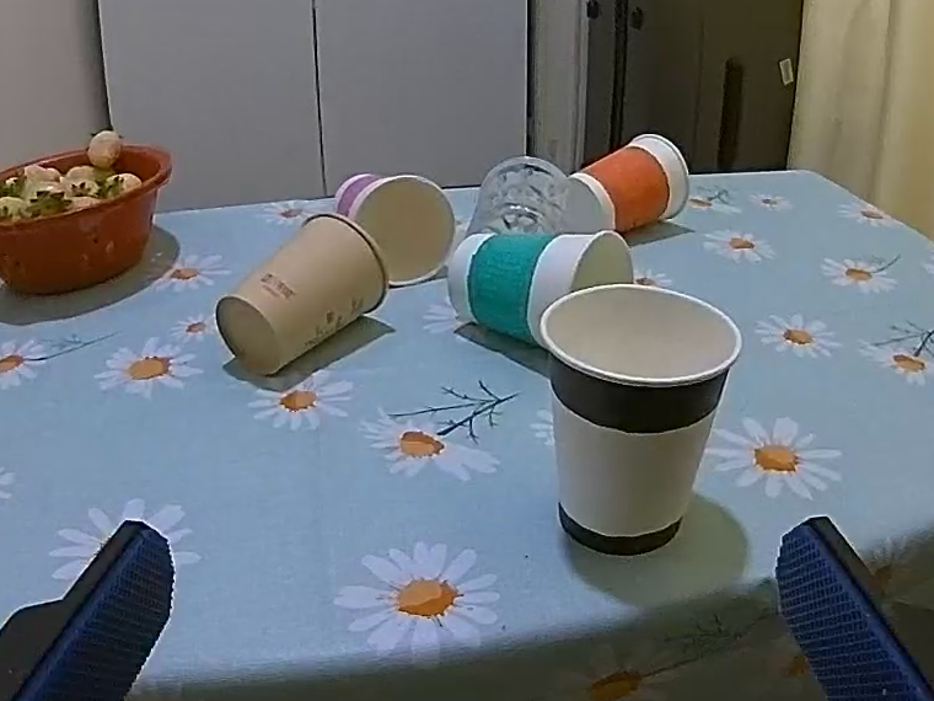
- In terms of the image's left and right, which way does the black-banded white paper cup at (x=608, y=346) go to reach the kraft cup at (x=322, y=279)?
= left
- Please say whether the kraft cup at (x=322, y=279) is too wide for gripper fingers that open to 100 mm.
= No
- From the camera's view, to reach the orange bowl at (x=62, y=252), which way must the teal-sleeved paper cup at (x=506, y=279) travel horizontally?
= left
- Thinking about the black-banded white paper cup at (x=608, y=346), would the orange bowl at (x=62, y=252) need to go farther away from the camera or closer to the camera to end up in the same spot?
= closer
